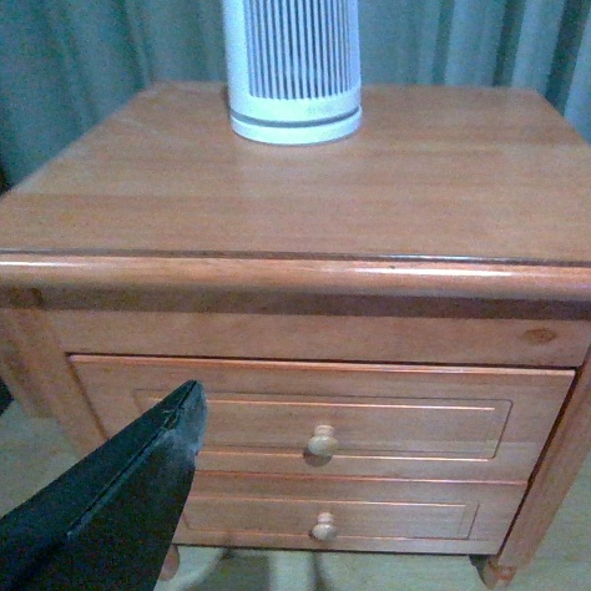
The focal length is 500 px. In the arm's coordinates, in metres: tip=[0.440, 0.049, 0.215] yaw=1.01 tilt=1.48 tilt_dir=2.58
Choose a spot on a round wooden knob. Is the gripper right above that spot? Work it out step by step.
Round wooden knob: pixel (322, 439)
Where the gripper would land: (380, 582)
Offset right in the picture ~ -0.030 m
Offset up in the picture ~ 0.188 m
Picture right, in the arm's axes = (cos(yaw), sin(yaw)) = (cos(1.01), sin(1.01)) = (0.532, 0.847)
Picture up, in the arm's axes = (-sin(yaw), cos(yaw)) = (-0.847, 0.532)
Move = offset right * picture right + offset up * picture up = -0.030 * (0.532, 0.847) + 0.188 * (-0.847, 0.532) = (-0.175, 0.075) m
Target = tip + move = (0.440, 0.049) + (-0.175, 0.075) = (0.265, 0.124) m
Length of the move = sqrt((-0.175)**2 + 0.075**2) = 0.190 m
Lined up (within 0.02 m)? 0.190 >= 0.02, so no
